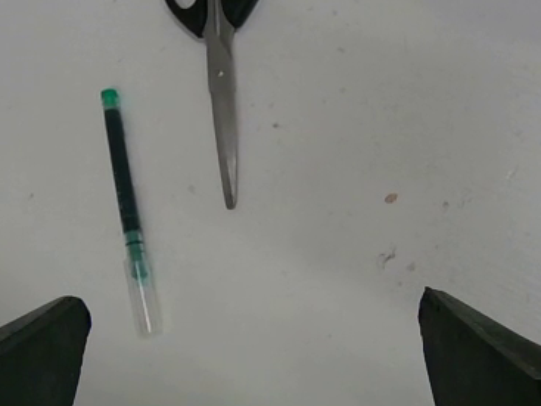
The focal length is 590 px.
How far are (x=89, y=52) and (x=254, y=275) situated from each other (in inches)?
6.88

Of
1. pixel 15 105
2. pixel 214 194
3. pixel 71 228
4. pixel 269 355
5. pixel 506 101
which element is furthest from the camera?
pixel 15 105

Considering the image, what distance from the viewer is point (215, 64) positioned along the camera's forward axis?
31.4cm

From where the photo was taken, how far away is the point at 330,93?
0.947ft

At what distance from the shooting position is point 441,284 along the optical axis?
0.834ft

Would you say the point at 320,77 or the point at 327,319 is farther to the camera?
the point at 320,77

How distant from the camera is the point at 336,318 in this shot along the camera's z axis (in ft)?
0.887

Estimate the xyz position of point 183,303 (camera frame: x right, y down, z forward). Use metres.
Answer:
(-0.046, 0.053, 0.304)

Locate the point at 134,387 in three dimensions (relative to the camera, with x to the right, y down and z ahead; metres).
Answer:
(-0.073, 0.099, 0.308)

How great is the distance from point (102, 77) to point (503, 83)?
8.76 inches

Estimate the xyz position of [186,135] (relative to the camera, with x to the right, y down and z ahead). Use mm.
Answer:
(-46, -36, 319)

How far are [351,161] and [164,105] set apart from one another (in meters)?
0.114

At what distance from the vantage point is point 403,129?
272mm

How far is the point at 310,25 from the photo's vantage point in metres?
0.299

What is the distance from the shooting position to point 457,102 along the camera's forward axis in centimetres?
26.4

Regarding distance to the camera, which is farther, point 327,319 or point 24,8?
point 24,8

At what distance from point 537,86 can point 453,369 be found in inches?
6.79

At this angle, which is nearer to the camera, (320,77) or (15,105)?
(320,77)

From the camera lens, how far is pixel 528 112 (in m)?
0.251

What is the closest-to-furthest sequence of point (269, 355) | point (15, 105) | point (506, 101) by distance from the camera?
point (506, 101) → point (269, 355) → point (15, 105)

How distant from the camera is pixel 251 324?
0.941 feet

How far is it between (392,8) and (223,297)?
0.164 metres
